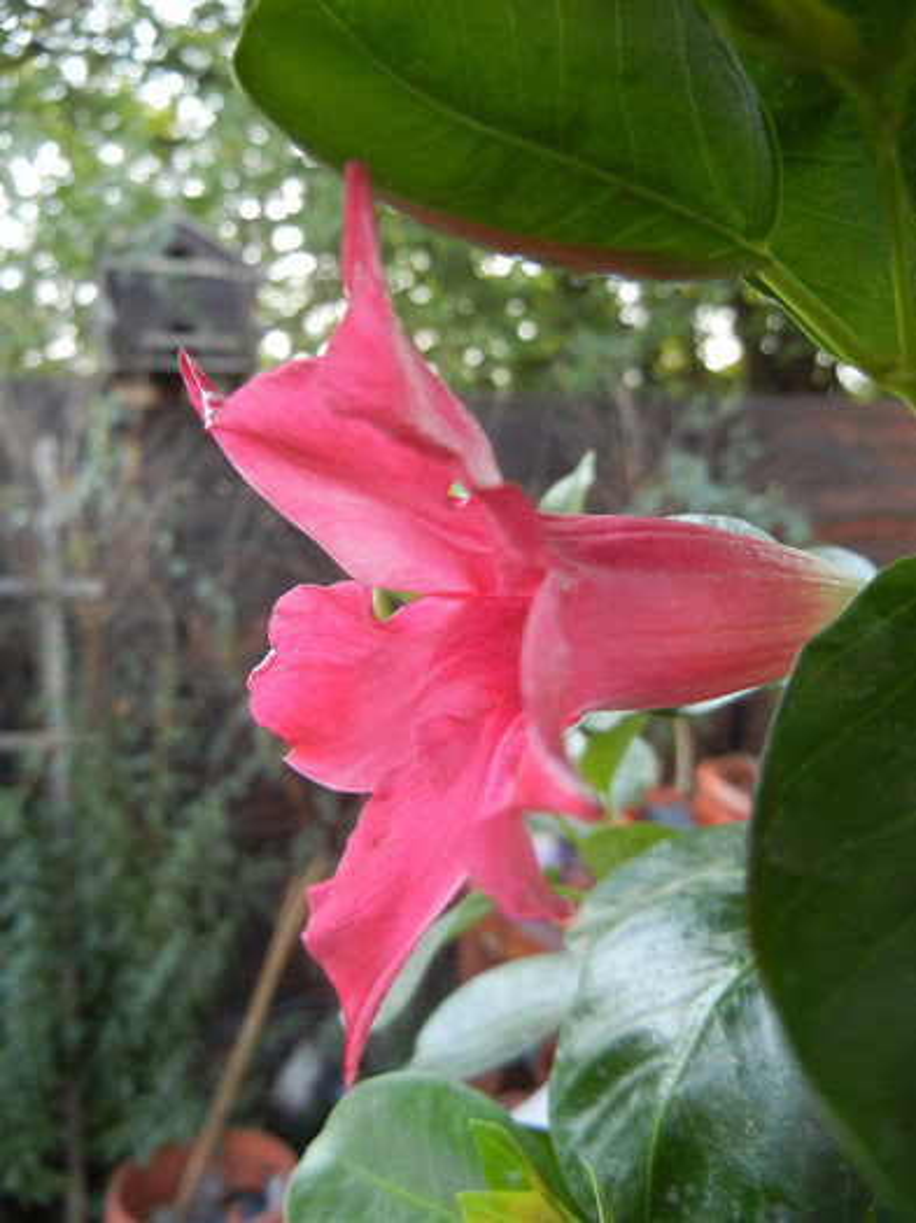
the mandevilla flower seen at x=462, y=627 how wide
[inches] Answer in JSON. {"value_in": 2.7}
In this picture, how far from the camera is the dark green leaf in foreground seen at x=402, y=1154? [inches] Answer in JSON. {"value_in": 8.3}
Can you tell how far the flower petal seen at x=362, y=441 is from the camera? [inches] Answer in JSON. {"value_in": 5.9}
